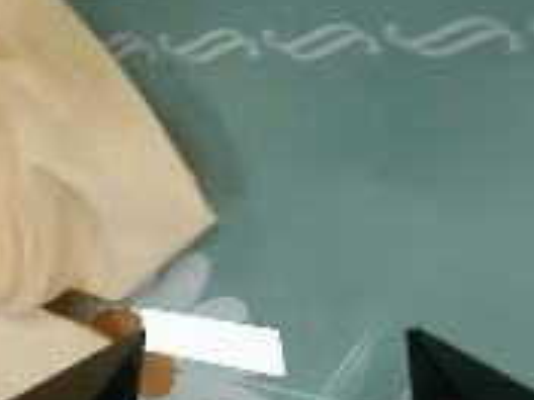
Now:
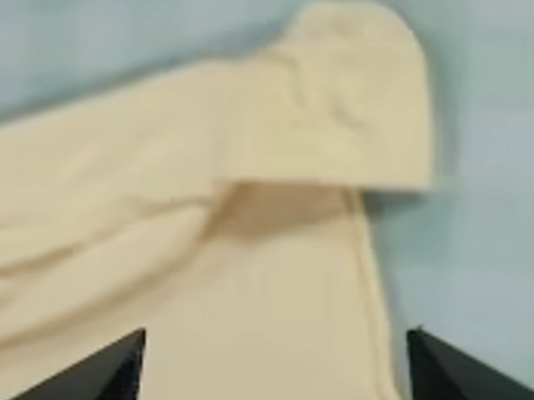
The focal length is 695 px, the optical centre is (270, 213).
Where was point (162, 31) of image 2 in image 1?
out of view
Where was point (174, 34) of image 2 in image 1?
out of view
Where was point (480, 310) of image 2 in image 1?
out of view
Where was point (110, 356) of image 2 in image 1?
on the gripper
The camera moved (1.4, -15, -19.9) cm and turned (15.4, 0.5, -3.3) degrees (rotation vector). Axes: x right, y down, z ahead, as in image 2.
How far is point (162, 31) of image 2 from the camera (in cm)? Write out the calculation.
In image 1: out of view, so can't triangulate
Estimated depth ≈ 40.4 cm
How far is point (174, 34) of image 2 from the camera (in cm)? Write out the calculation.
In image 1: out of view, so can't triangulate
Estimated depth ≈ 40.1 cm
